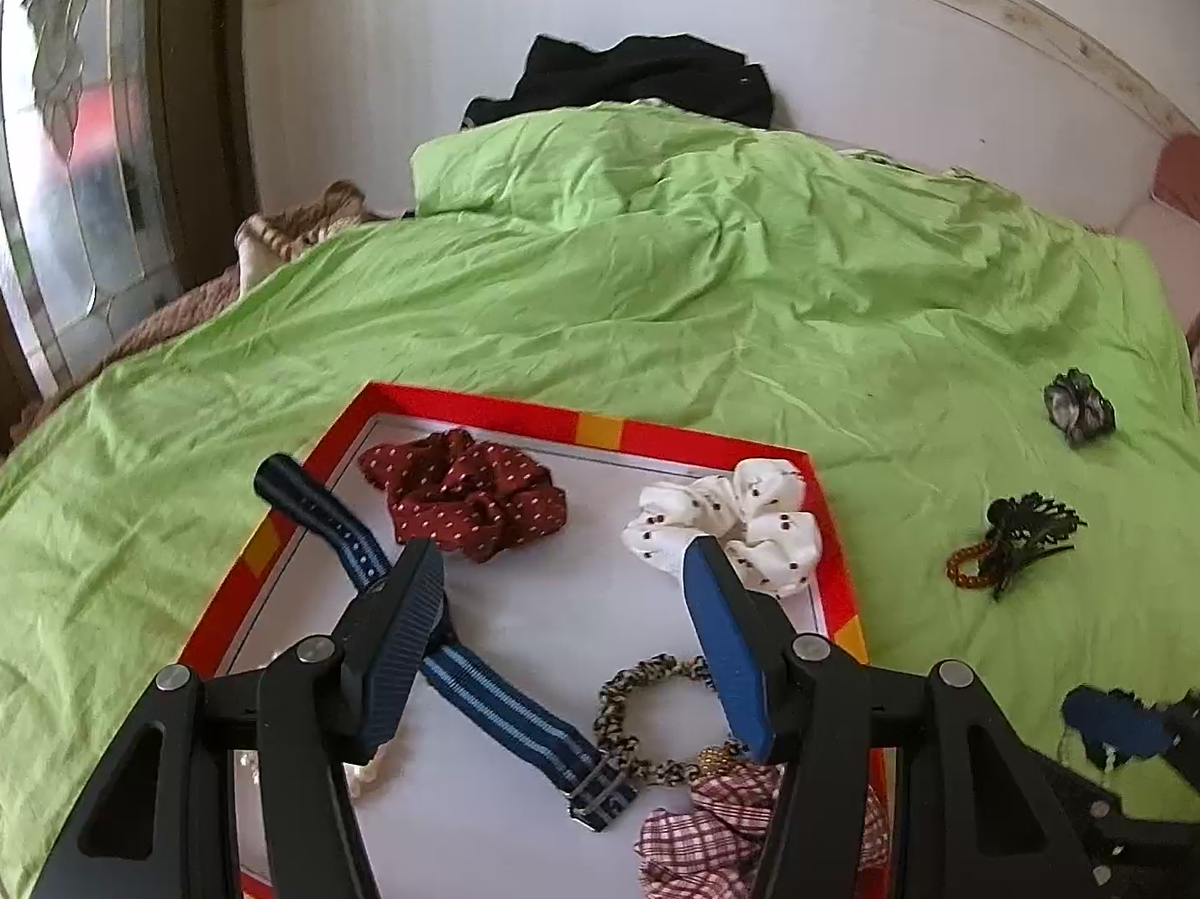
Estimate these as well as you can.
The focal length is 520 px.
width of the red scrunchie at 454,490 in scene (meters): 0.071
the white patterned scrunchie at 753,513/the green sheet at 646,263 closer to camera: white patterned scrunchie
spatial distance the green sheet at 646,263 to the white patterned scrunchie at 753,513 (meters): 0.299
